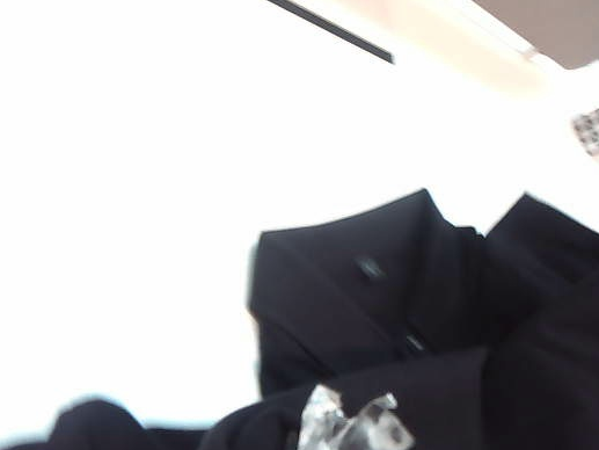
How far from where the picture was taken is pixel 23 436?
7.62 inches

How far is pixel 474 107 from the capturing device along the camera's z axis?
564mm

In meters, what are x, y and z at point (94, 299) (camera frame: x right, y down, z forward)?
(-0.087, 0.032, 0.229)

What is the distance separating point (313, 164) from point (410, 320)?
123 millimetres

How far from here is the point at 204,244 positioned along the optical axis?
0.28m

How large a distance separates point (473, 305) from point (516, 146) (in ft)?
0.97

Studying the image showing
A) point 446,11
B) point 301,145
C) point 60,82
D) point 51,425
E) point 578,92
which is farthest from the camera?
point 578,92

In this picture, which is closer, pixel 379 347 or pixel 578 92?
pixel 379 347

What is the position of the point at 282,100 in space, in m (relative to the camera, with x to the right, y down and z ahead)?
(-0.012, -0.084, 0.361)

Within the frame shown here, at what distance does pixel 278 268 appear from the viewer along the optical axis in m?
0.30

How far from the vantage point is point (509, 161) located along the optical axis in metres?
0.57

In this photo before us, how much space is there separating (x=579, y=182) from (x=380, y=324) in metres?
0.51

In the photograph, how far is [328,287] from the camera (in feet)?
1.03

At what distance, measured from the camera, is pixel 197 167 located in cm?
29.2

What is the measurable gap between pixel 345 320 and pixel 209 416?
10.4 cm

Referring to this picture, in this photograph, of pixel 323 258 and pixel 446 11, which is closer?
pixel 323 258

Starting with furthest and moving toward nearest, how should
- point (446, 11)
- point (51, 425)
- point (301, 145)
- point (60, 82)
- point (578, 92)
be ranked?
point (578, 92) > point (446, 11) > point (301, 145) > point (60, 82) > point (51, 425)

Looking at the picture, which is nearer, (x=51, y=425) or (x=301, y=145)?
(x=51, y=425)

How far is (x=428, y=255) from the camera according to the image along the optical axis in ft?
1.23

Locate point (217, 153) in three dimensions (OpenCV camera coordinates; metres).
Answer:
(-0.047, -0.041, 0.305)

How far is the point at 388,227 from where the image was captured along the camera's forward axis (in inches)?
14.71

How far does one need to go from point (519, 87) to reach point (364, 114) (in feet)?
1.19

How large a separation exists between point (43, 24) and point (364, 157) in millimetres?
223
